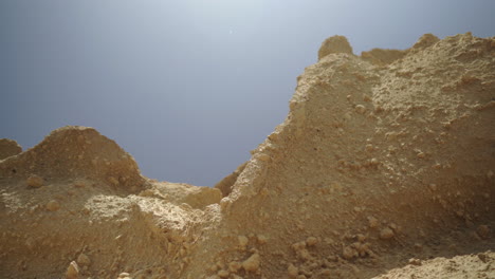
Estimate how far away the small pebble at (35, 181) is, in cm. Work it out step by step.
Opposite edges: (26, 181), (43, 181)
Physical span: about 34.2 cm
Apparent span = 43 - 26 = 17 px
Focal length: about 290 px
Distance from the camera = focal length * physical span / apparent span = 290 * 34.2 / 17 = 583.4 cm
